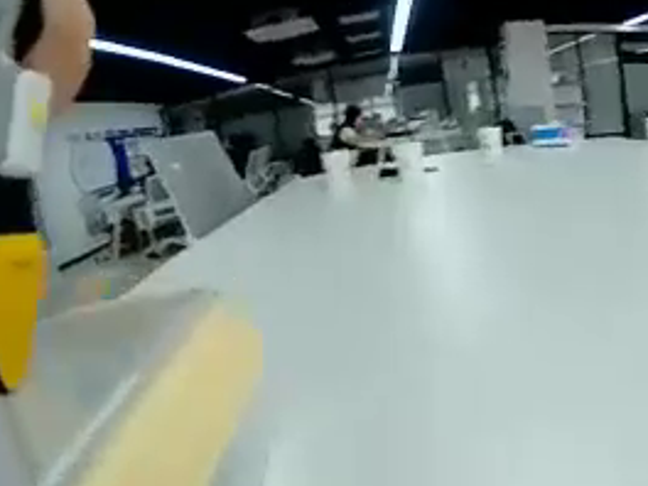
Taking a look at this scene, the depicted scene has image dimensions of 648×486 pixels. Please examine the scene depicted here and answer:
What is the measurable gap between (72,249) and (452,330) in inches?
219.98

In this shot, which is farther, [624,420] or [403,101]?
[403,101]

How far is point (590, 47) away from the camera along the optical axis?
206.22 inches

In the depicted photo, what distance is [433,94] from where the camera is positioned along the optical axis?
232.33 inches

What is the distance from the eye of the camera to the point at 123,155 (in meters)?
5.894

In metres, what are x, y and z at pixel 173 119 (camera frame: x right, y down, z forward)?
(-1.894, -1.588, 6.180)

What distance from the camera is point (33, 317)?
0.140m

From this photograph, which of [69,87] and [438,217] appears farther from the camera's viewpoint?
[438,217]

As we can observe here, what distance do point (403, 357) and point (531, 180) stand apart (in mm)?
663

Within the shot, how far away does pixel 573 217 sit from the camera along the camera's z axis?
1.753ft

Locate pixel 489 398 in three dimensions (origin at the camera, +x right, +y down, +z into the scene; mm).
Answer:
(77, 71, 223)

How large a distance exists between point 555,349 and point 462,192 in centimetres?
59.1

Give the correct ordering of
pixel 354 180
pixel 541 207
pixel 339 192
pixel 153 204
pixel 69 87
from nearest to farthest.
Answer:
pixel 69 87, pixel 541 207, pixel 339 192, pixel 354 180, pixel 153 204

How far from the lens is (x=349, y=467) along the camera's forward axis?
197mm

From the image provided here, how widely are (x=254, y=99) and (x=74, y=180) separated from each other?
2.300 m

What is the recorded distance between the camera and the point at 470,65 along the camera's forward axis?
5801 millimetres

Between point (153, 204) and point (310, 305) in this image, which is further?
point (153, 204)

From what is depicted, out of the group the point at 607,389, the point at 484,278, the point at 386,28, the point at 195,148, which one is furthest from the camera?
the point at 386,28

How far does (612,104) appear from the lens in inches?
205.87

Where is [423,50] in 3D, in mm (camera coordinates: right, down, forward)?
(1140, -2379, 5915)

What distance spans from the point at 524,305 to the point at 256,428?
189 millimetres

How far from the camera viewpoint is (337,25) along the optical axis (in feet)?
19.220

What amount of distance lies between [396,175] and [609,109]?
208.02 inches
